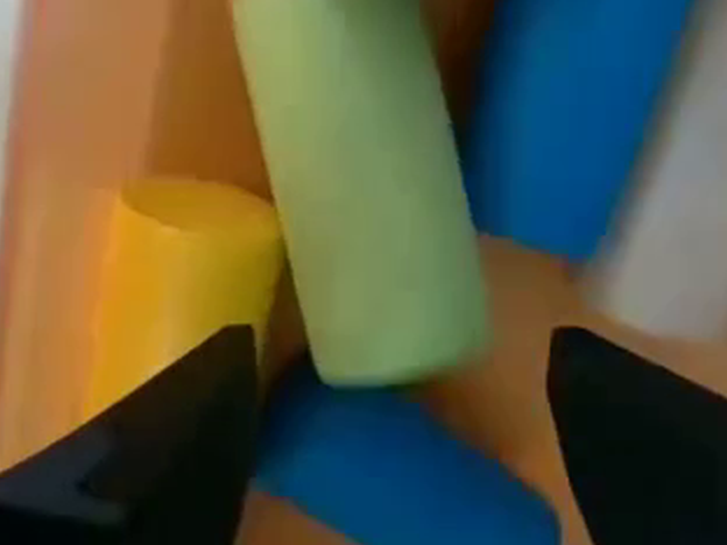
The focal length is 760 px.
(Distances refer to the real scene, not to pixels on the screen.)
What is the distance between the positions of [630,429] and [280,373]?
0.233 ft

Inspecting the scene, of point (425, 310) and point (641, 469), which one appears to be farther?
point (425, 310)

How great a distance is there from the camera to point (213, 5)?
0.413 feet

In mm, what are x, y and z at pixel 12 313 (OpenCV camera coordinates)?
(-68, 8, 142)

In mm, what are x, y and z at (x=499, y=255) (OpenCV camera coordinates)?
(27, -4, 151)

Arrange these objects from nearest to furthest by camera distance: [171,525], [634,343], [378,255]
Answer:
[171,525], [378,255], [634,343]

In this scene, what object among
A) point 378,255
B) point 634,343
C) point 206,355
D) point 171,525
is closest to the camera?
point 171,525

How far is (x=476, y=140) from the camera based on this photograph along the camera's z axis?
126mm

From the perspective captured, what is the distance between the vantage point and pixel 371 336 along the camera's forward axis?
118mm

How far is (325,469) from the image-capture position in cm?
13.3

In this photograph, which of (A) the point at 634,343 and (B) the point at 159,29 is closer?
(B) the point at 159,29

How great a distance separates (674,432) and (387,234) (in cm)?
5.1

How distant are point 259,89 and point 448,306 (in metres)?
0.04

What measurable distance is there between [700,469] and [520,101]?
66mm

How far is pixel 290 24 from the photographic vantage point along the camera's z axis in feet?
0.35

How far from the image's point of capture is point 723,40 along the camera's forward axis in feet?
0.38

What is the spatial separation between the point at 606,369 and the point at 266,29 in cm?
6.7

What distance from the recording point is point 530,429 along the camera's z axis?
0.17 meters

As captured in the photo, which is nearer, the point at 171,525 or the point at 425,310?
the point at 171,525

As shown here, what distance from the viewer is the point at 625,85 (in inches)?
4.57

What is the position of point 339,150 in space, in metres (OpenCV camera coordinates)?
(-0.004, -0.018, 0.111)

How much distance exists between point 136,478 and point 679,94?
101 mm

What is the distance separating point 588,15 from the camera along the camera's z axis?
0.11 meters
